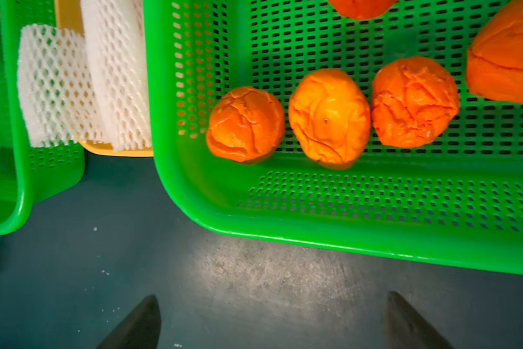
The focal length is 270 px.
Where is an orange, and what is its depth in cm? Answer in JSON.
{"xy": [328, 104], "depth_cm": 20.8}
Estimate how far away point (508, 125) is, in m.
0.218
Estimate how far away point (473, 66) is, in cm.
18.8
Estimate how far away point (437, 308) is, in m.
0.252
